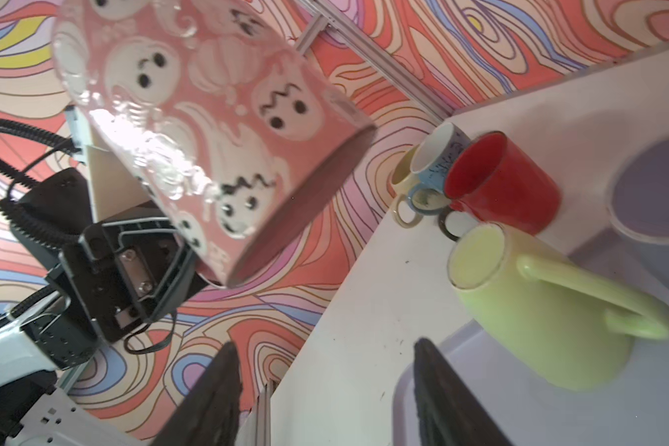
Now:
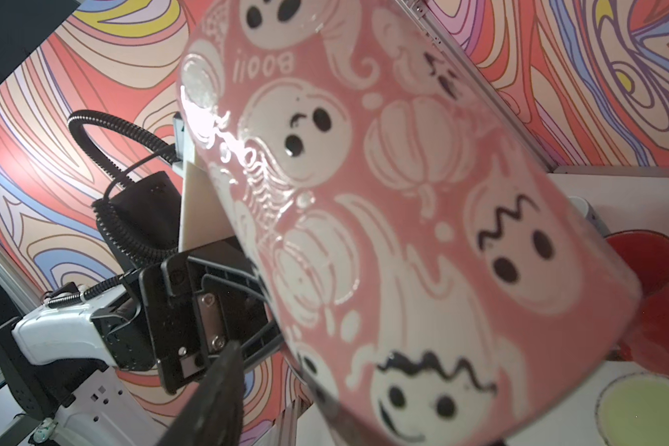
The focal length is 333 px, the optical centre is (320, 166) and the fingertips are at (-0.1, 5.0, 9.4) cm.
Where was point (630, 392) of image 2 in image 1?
[468, 241]
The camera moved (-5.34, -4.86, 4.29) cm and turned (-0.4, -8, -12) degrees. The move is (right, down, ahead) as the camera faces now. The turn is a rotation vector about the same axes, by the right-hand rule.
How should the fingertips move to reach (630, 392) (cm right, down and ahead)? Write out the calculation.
In image 1: (468, 241)
Lens distortion: small
Corrected for the turn = (468, 241) rotated by (0.4, 8, 12) degrees = (506, 280)
Shift in x = 506 - 630 = -124 px
Pixels from centre = 506 - 320 = 186 px
Depth = (focal length * move right - pixels from centre * move ahead) / shift = (333 * (-5.34) - 186 * 4.29) / (-124) = (-1778.22 - 797.94) / (-124) = -2576.16 / (-124) = 20.8 cm
Right of the camera ≈ 19.5 cm
Down from the camera ≈ 13.2 cm
Offset = (right, down, depth) - fingertips = (19.5, 13.2, 20.8) - (-0.1, 5.0, 9.4) = (19.6, 8.2, 11.4) cm
Would closing now pinch that exact spot? no
